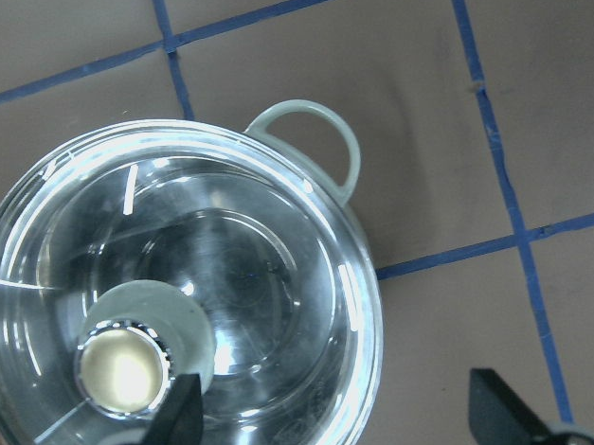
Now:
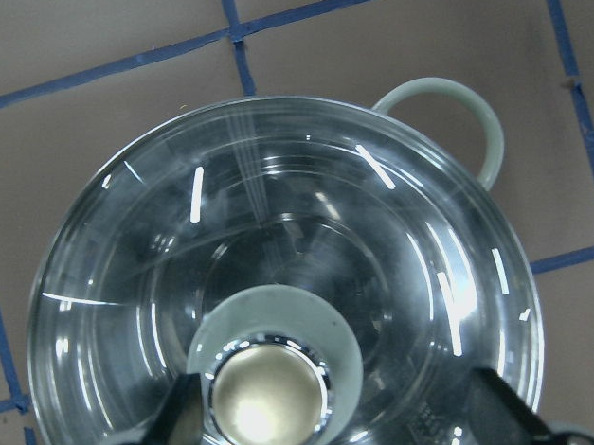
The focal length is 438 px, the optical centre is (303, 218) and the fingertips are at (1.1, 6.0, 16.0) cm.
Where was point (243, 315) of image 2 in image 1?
[119, 303]
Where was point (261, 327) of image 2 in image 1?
[126, 314]
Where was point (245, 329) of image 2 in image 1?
[115, 315]
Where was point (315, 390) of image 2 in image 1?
[158, 367]
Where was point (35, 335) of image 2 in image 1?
out of view
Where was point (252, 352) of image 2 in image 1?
[111, 333]
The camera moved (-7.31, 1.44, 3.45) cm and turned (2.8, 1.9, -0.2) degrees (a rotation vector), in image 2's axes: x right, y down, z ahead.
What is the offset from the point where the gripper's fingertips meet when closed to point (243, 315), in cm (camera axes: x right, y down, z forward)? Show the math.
Same point in image 1: (119, 303)
Lens distortion: small
Corrected for the turn = (119, 303) rotated by (-2.8, -1.9, 0.2) degrees = (99, 326)
Parallax in x = 99 - 243 = -144 px
Pixels from centre = 99 - 303 = -204 px
Depth = (focal length * move right - pixels from centre * move ahead) / parallax = (438 * (-7.31) - (-204) * 3.45) / (-144) = (-3201.78 - (-703.8)) / (-144) = -2497.98 / (-144) = 17.3 cm
Right of the camera = (x - centre x) * depth / focal length = (243 - 303) * 17.3 / 438 = -2.4 cm
Down from the camera = (y - centre y) * depth / focal length = (315 - 218) * 17.3 / 438 = 3.8 cm
Offset = (right, down, depth) - fingertips = (-2.4, 3.8, 17.3) - (1.1, 6.0, 16.0) = (-3.5, -2.2, 1.3) cm
Would closing now pinch that exact spot? no
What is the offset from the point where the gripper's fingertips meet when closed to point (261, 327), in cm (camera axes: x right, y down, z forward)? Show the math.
Same point in image 1: (126, 314)
Lens distortion: small
Corrected for the turn = (126, 314) rotated by (-2.8, -1.9, 0.2) degrees = (106, 338)
Parallax in x = 106 - 261 = -155 px
Pixels from centre = 106 - 303 = -197 px
Depth = (focal length * move right - pixels from centre * move ahead) / parallax = (438 * (-7.31) - (-197) * 3.45) / (-155) = (-3201.78 - (-679.65)) / (-155) = -2522.13 / (-155) = 16.3 cm
Right of the camera = (x - centre x) * depth / focal length = (261 - 303) * 16.3 / 438 = -1.6 cm
Down from the camera = (y - centre y) * depth / focal length = (327 - 218) * 16.3 / 438 = 4.1 cm
Offset = (right, down, depth) - fingertips = (-1.6, 4.1, 16.3) - (1.1, 6.0, 16.0) = (-2.7, -1.9, 0.3) cm
Would closing now pinch that exact spot? no
